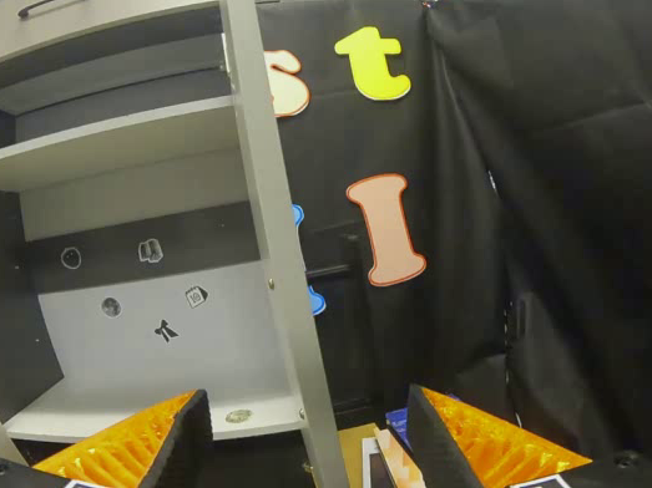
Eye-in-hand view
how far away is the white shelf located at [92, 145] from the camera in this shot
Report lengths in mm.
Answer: 423mm
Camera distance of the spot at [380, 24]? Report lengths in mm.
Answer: 1049mm
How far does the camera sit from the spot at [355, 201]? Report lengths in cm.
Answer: 100.1cm
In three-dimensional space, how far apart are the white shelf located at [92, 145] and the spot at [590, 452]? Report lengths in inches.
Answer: 48.2in
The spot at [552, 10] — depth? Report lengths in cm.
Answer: 60.3cm
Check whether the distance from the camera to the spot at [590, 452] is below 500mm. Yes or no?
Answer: No
